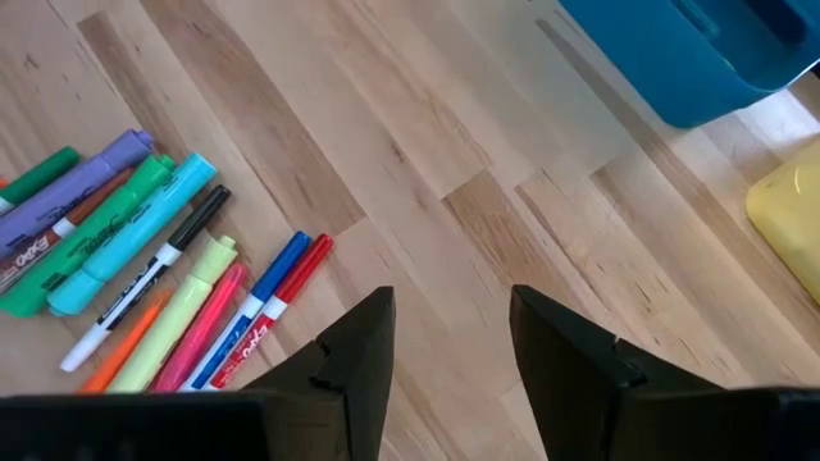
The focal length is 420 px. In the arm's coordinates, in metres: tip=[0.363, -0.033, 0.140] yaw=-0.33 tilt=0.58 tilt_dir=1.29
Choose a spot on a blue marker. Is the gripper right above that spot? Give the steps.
Blue marker: pixel (263, 290)
Where the gripper would land: (440, 315)
Offset right in the picture ≈ -0.107 m
Offset up in the picture ≈ 0.015 m
Picture right, in the arm's axes = (cos(yaw), sin(yaw)) = (cos(-0.33), sin(-0.33)) = (0.946, -0.324)
Picture up, in the arm's axes = (-sin(yaw), cos(yaw)) = (0.324, 0.946)
Move = offset right · picture right + offset up · picture up = -0.107 · (0.946, -0.324) + 0.015 · (0.324, 0.946) = (-0.096, 0.049) m
Goal = tip + move = (0.363, -0.033) + (-0.096, 0.049) = (0.267, 0.016) m
Length of the move = √((-0.096)² + 0.049²) = 0.108 m
Lined up (within 0.02 m)? 0.108 ≥ 0.02, so no
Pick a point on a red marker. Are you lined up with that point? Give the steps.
Red marker: pixel (317, 251)
Where the gripper would land: (440, 315)
Offset right in the picture ≈ -0.076 m
Offset up in the picture ≈ 0.039 m
Picture right, in the arm's axes = (cos(yaw), sin(yaw)) = (cos(-0.33), sin(-0.33)) = (0.946, -0.324)
Picture up, in the arm's axes = (-sin(yaw), cos(yaw)) = (0.324, 0.946)
Move = offset right · picture right + offset up · picture up = -0.076 · (0.946, -0.324) + 0.039 · (0.324, 0.946) = (-0.059, 0.062) m
Goal = tip + move = (0.363, -0.033) + (-0.059, 0.062) = (0.304, 0.029) m
Length of the move = √((-0.059)² + 0.062²) = 0.086 m
Lined up (within 0.02 m)? 0.086 ≥ 0.02, so no
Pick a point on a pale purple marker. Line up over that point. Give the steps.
Pale purple marker: pixel (44, 209)
Where the gripper would land: (440, 315)
Offset right in the picture ≈ -0.243 m
Offset up in the picture ≈ 0.064 m
Picture right, in the arm's axes = (cos(yaw), sin(yaw)) = (cos(-0.33), sin(-0.33)) = (0.946, -0.324)
Picture up, in the arm's axes = (-sin(yaw), cos(yaw)) = (0.324, 0.946)
Move = offset right · picture right + offset up · picture up = -0.243 · (0.946, -0.324) + 0.064 · (0.324, 0.946) = (-0.209, 0.139) m
Goal = tip + move = (0.363, -0.033) + (-0.209, 0.139) = (0.154, 0.106) m
Length of the move = √((-0.209)² + 0.139²) = 0.251 m
Already lined up (within 0.02 m)? 0.251 ≥ 0.02, so no
